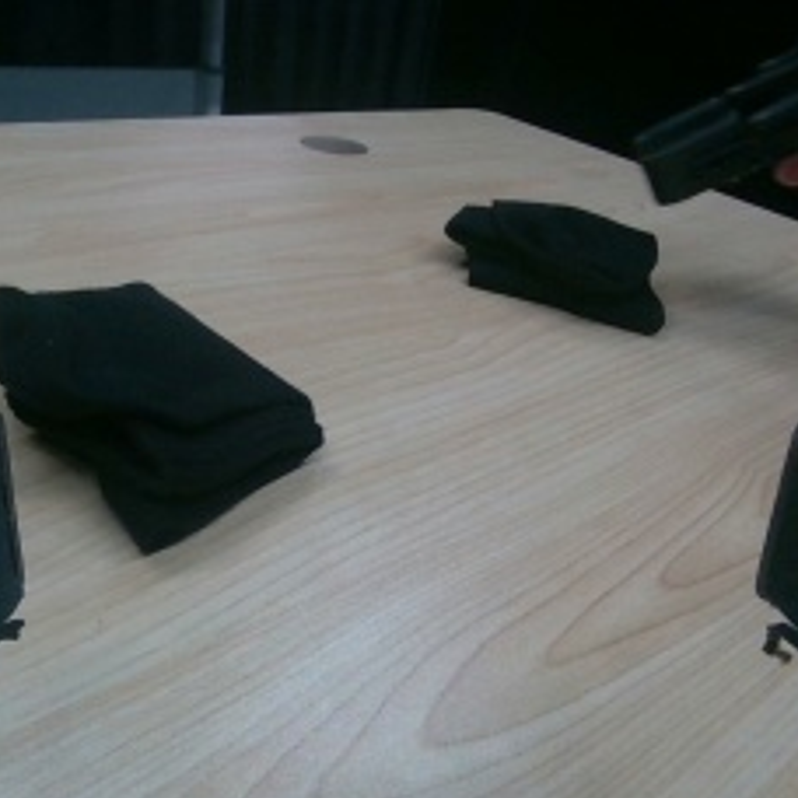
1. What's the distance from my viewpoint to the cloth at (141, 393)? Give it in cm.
Looks like 19.8 cm.
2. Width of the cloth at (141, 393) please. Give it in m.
Best guess: 0.081 m.
